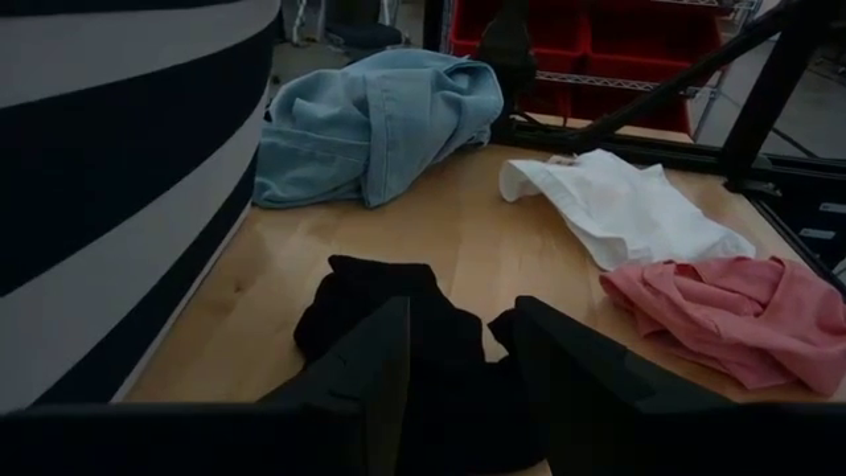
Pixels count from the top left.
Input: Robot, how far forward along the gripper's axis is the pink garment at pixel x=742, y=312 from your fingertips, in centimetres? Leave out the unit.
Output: 19.5
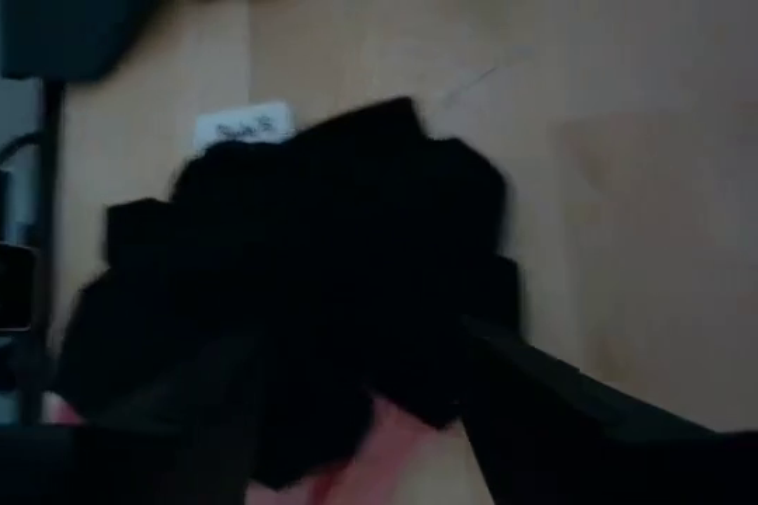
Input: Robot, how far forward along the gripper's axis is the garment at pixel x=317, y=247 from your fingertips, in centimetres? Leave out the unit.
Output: 4.8
